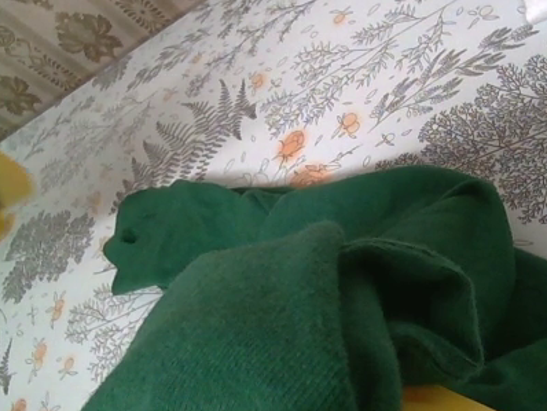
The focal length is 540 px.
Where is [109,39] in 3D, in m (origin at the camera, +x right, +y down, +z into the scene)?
(-0.179, -0.184, 0.611)

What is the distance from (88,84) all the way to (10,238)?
0.18m

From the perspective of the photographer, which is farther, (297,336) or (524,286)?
(524,286)

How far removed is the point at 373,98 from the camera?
0.34m

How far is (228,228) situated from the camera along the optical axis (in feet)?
1.12

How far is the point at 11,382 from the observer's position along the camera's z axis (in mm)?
446

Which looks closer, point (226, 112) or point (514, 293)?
point (514, 293)

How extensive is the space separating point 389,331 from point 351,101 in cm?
28.6

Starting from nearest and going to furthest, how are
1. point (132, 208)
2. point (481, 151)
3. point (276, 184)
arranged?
point (481, 151), point (276, 184), point (132, 208)

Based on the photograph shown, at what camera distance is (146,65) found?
54.4cm

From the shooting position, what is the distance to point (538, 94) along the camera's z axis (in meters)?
0.27

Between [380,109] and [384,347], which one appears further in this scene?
[380,109]

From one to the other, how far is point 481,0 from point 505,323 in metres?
0.21

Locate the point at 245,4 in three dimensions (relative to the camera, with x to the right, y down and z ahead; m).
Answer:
(-0.024, -0.180, 0.482)

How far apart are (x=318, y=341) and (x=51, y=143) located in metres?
0.58

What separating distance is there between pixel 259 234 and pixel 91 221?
0.22 meters

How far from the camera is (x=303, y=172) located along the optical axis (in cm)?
34.9

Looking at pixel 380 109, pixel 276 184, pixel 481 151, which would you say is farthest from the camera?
pixel 276 184

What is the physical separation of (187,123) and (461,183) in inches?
10.95

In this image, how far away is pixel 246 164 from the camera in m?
0.39

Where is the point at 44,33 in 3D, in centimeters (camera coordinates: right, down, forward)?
(-24.4, -18.5, 60.2)

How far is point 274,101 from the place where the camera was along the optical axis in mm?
399

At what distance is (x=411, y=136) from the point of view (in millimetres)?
308
